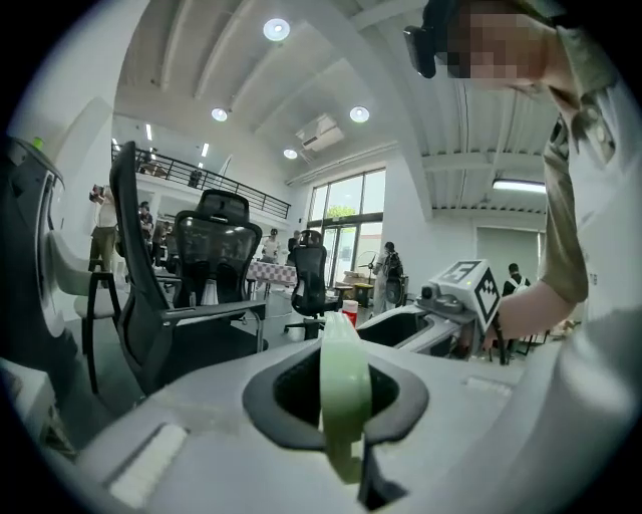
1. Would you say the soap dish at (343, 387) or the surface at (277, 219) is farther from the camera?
The surface at (277, 219).
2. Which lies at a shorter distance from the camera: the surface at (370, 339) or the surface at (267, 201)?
The surface at (370, 339).
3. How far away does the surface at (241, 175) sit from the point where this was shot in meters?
4.73 metres.
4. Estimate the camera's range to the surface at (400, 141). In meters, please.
1.31 metres.
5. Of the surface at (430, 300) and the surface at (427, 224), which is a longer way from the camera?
The surface at (427, 224).
